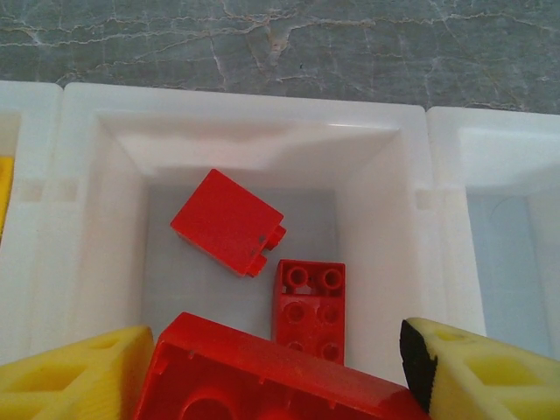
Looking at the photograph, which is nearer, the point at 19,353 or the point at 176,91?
the point at 19,353

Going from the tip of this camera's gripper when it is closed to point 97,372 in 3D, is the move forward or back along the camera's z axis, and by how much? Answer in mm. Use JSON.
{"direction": "back", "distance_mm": 27}

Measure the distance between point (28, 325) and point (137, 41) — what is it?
16.9 centimetres

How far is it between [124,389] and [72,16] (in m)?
0.212

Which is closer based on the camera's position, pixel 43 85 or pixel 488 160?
pixel 43 85

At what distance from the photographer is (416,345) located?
0.084 metres

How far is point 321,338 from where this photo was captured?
0.154 meters

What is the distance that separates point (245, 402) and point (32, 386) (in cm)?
4.2

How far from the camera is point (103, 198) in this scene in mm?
113

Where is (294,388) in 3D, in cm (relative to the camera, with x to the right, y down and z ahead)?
(0.4, 3.9, 7.4)

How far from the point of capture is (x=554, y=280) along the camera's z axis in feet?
0.625

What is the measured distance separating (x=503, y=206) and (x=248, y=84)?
167mm

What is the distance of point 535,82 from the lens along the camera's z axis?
0.231 m

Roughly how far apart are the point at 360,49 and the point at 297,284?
156 mm

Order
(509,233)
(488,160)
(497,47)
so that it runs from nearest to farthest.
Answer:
(488,160), (509,233), (497,47)

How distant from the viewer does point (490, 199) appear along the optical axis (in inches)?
7.86

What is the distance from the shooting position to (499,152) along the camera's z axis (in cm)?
13.8

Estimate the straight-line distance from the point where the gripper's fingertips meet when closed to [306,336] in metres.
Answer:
0.064

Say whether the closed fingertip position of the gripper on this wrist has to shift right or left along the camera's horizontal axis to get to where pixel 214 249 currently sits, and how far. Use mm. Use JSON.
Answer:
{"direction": "left", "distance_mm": 27}

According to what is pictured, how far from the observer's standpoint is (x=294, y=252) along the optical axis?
0.593 feet

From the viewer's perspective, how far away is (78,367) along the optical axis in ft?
0.233

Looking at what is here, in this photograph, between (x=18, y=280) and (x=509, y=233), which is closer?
(x=18, y=280)

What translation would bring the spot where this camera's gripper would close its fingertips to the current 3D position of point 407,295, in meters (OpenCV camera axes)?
(0.042, -0.007, 0.019)

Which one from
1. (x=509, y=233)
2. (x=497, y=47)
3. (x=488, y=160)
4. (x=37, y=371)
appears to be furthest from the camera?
(x=497, y=47)

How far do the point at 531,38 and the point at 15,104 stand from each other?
0.305 metres

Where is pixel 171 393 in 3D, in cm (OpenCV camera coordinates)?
(-2.3, 4.0, 7.4)

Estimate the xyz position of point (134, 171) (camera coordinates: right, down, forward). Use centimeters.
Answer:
(-6.0, -1.6, 14.5)
